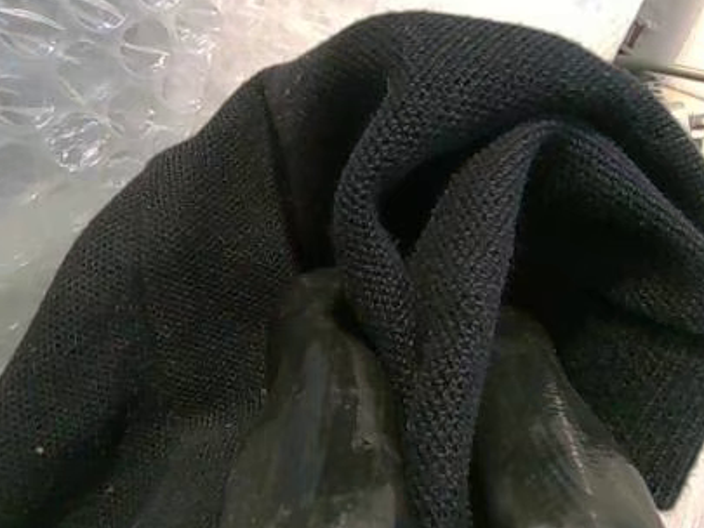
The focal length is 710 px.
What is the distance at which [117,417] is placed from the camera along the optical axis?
0.100m

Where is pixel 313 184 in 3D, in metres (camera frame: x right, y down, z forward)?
(-0.004, -0.009, 0.083)

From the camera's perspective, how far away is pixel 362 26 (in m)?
0.072

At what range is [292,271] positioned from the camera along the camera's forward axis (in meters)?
0.091

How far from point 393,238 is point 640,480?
0.031m

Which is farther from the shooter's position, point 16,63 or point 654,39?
point 654,39

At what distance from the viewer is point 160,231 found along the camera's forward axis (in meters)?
0.093

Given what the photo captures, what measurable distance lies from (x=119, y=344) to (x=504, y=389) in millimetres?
55

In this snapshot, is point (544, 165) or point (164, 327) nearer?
point (544, 165)

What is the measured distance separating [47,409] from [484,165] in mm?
66

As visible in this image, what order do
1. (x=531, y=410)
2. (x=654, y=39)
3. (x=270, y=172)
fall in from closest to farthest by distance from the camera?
(x=531, y=410) < (x=270, y=172) < (x=654, y=39)

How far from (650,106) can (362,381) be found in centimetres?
4.0

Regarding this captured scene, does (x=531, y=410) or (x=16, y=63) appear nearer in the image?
(x=531, y=410)

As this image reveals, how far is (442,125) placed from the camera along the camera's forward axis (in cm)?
6.7

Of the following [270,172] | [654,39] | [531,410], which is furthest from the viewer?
[654,39]

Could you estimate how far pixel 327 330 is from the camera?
70 millimetres

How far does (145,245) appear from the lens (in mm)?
93

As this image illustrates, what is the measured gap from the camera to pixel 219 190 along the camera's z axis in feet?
0.296

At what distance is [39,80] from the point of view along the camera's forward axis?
0.302 feet

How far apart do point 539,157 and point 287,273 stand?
35 mm

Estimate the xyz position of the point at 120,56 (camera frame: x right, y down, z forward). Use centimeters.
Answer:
(-3.3, -2.9, 9.9)

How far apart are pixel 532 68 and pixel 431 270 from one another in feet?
0.071

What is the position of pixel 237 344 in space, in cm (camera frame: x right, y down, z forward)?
(-1.6, 1.1, 9.8)
